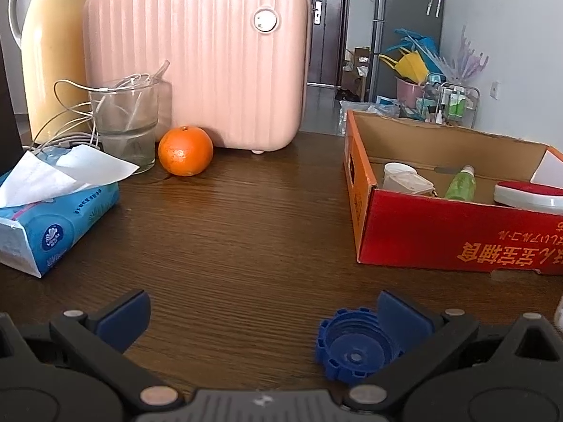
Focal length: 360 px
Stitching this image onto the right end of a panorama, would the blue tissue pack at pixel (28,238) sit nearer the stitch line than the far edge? Yes
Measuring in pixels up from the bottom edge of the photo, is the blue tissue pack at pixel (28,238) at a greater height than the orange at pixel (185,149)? No
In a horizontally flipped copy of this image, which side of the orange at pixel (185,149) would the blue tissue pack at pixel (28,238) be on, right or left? Right
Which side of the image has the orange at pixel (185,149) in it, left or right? Left
